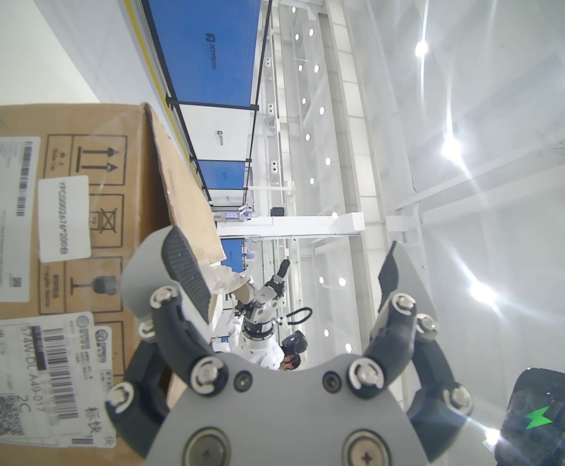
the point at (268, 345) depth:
447 mm.
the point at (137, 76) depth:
1754 mm.
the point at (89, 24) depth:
1076 mm.
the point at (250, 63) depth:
2190 mm.
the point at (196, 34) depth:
1837 mm.
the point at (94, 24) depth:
1125 mm.
